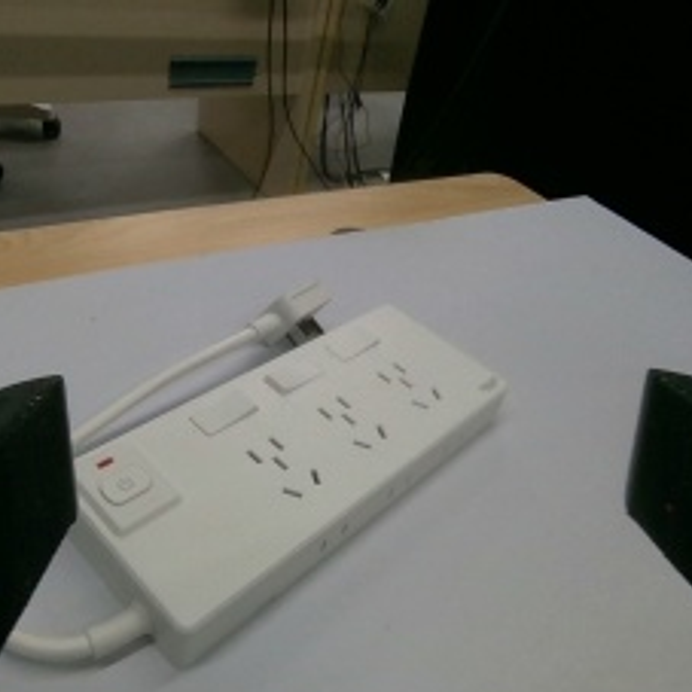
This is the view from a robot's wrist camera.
With scissors working up from the picture's bottom, which of the plug or the power strip do they reach first? the power strip
If a level laser beam moves upward across the image from its bottom, which of the power strip or the plug does it cross first? the power strip
